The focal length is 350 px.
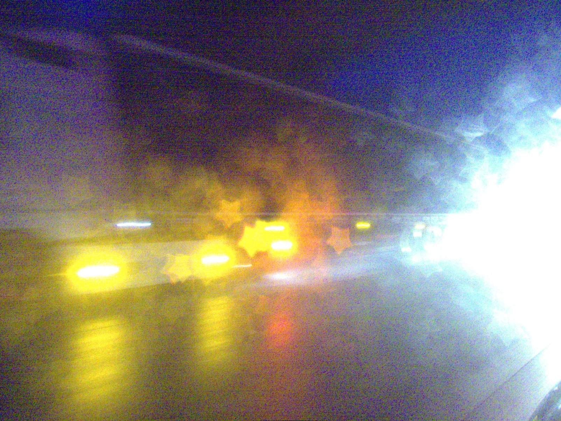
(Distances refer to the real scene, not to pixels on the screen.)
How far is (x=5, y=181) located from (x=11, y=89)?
115 cm

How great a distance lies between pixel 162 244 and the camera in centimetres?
580

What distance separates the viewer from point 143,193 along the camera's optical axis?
18.5 ft

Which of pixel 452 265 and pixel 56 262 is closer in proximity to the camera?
pixel 56 262

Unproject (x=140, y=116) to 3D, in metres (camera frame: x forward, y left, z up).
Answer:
(5.56, 2.20, 1.43)

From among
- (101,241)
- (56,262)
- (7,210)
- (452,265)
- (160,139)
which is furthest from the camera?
(452,265)

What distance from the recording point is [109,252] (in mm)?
5282

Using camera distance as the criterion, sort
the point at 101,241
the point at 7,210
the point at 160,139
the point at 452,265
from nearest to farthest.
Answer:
the point at 7,210 → the point at 101,241 → the point at 160,139 → the point at 452,265

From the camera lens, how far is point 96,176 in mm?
5198

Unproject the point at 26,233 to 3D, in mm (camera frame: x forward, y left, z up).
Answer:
(4673, 3312, -294)

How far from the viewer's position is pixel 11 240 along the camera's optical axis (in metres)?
4.60

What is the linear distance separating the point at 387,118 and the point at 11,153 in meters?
5.16

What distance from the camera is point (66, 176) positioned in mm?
4960

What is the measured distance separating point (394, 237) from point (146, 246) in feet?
21.4

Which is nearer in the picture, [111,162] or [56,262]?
[56,262]

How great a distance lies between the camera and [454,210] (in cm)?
1208

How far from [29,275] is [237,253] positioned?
3150mm

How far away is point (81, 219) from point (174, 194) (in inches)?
54.4

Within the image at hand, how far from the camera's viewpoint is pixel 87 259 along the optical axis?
507cm

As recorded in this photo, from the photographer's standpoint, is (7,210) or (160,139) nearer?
(7,210)

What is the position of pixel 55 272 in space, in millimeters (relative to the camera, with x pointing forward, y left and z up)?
(4867, 3057, -810)

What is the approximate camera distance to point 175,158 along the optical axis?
580 centimetres

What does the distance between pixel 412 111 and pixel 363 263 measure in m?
8.60
